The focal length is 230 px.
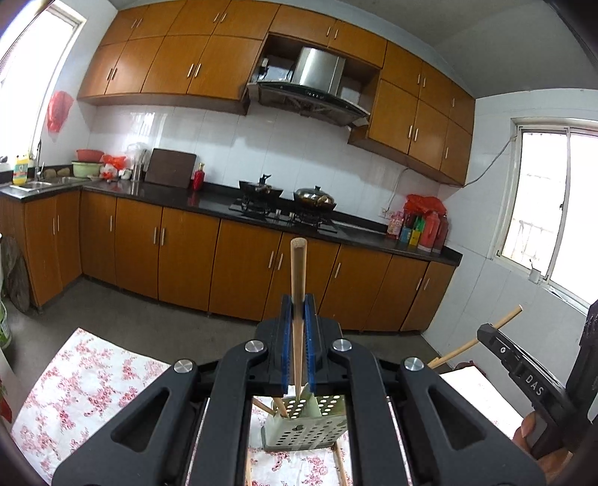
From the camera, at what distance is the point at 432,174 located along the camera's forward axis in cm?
180.7

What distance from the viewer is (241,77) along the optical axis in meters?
1.20

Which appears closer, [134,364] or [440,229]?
[134,364]

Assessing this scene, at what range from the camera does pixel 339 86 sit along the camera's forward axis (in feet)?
5.38

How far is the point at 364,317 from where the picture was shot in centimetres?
163.5

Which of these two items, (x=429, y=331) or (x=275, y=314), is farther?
(x=429, y=331)

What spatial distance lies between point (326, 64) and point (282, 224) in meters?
1.22

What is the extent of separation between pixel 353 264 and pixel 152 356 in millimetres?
1351

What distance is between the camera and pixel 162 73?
42.43 inches

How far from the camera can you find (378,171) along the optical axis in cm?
190.2

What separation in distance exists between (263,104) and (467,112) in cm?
189.6

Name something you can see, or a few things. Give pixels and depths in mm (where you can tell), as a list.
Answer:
- floral tablecloth (86, 378)
- wooden chopstick (298, 269): 104 mm
- dark kitchen counter (179, 196)
- pale green perforated utensil holder (305, 430): 240 mm
- sink (37, 183)

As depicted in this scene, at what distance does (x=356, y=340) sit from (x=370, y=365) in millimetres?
1771

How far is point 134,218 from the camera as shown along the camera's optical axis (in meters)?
1.17

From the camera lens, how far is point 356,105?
4.227 feet

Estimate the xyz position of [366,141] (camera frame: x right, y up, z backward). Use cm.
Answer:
(51.1, 75.8, -155.1)

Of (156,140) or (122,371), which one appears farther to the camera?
(156,140)

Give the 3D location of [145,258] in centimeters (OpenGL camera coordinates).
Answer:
(-98.3, -10.4, -125.2)
